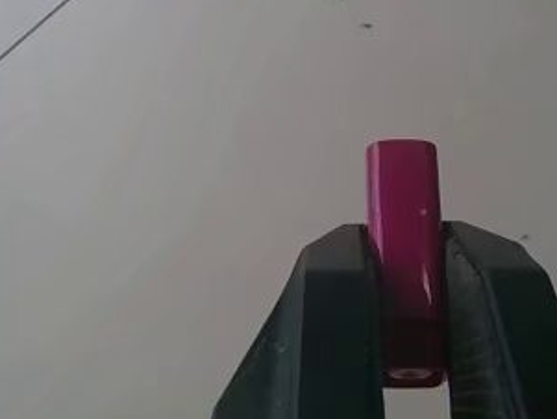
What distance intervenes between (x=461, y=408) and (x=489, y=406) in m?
0.013

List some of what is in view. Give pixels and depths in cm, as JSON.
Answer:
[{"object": "small red-pink plastic cap", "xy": [406, 234], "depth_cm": 9.4}]

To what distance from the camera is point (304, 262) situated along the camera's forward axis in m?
0.083

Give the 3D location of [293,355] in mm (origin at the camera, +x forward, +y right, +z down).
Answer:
(69, 2, 14)

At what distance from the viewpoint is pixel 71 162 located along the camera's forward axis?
8.41 inches

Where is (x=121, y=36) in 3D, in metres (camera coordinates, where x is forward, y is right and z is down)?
(0.246, -0.052, -0.058)

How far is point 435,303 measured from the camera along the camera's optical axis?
0.288ft

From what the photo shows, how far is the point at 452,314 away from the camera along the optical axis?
0.086 m

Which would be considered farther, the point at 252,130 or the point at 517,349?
the point at 252,130

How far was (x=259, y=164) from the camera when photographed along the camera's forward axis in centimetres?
19.7

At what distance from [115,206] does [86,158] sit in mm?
23

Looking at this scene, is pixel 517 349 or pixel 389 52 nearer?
pixel 517 349

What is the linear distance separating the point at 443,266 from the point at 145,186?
0.124 m

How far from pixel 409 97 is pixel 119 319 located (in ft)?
0.319

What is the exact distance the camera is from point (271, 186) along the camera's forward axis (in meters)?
0.191

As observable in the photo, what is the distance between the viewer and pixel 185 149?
0.207 meters

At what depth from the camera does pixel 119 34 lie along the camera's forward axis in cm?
24.7
